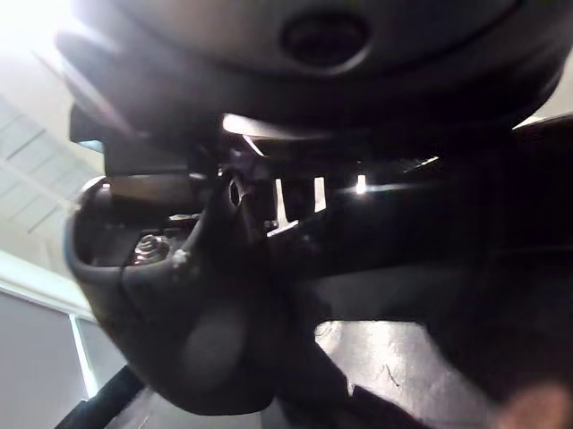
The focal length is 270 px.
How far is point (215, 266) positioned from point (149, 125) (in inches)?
1.41

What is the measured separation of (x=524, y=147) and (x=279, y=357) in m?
0.108

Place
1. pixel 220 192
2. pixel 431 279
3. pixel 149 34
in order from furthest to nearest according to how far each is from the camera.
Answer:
pixel 431 279, pixel 220 192, pixel 149 34

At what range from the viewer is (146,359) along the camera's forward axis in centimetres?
6.8

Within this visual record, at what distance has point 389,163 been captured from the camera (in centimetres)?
8.6

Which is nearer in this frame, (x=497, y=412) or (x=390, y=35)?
(x=390, y=35)

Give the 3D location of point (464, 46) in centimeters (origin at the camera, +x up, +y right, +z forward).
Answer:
(3.1, 3.1, 4.8)

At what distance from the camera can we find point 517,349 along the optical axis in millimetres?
89

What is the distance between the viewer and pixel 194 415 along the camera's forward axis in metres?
0.087

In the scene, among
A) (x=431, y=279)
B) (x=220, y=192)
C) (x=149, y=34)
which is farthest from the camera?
(x=431, y=279)

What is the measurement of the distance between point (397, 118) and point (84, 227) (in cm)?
7.7

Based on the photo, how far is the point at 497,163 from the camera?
8.9 cm

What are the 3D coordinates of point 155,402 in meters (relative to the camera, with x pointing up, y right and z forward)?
(-0.066, -0.049, 0.096)

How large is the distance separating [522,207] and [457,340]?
0.051 metres

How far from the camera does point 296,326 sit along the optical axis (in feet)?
0.348

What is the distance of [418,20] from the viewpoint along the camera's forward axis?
0.146 feet

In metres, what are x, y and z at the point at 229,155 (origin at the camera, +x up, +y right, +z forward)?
(0.018, -0.017, 0.074)

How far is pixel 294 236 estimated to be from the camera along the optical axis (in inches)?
4.13

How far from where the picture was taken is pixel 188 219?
6.6cm

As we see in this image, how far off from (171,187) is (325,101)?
0.040 m

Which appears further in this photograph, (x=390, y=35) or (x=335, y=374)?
(x=335, y=374)

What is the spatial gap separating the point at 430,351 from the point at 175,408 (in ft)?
0.307

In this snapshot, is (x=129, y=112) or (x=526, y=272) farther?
(x=526, y=272)
